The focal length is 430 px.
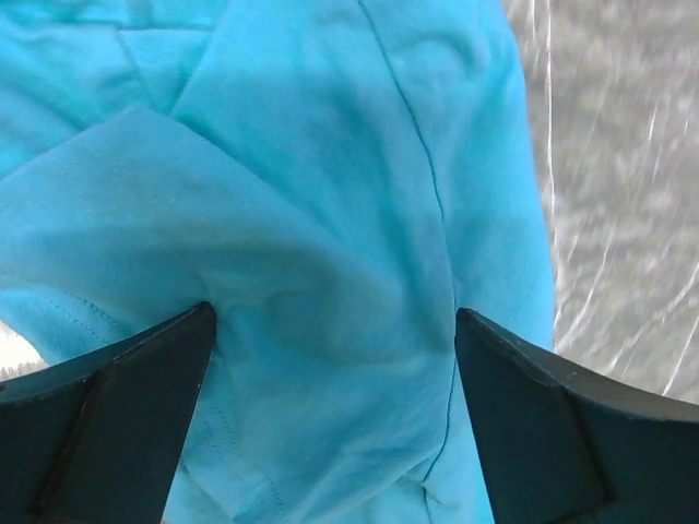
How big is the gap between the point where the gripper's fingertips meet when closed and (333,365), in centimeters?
2.3

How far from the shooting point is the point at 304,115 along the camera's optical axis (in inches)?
5.65

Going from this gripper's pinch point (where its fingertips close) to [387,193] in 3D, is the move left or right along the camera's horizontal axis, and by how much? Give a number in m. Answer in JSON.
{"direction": "right", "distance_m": 0.020}

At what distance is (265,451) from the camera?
15.9 cm

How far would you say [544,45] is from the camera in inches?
6.94

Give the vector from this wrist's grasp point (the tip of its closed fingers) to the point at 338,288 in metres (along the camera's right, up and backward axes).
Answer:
(0.002, 0.009, -0.004)

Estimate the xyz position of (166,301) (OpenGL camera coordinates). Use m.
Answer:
(-0.058, -0.012, -0.136)

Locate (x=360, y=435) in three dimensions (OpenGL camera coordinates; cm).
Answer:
(0.5, -6.7, -16.9)

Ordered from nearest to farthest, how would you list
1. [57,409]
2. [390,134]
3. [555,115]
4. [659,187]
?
[57,409] < [390,134] < [555,115] < [659,187]

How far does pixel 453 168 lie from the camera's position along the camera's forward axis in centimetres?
16.4

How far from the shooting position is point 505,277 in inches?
7.06

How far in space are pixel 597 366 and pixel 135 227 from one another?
240 mm

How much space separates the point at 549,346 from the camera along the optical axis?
0.675 feet

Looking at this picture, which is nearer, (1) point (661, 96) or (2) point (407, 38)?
(2) point (407, 38)

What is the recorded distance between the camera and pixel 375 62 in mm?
148

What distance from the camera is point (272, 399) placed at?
0.16 m

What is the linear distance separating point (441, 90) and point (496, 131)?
2.9 centimetres

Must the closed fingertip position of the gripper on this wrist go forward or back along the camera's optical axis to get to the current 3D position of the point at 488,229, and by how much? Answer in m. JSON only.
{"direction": "forward", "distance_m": 0.023}

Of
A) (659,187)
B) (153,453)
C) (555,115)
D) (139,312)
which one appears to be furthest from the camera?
(659,187)

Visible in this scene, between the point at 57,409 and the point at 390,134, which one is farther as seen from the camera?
the point at 390,134

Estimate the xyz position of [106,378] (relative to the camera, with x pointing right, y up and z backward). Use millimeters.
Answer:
(-49, -23, -86)

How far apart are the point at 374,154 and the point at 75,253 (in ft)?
0.33

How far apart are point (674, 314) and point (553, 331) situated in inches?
3.69

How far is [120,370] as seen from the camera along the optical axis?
9.1 cm

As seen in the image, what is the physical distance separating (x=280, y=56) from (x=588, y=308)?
0.19 meters

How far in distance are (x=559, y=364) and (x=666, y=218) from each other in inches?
7.41

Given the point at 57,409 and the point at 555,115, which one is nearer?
the point at 57,409
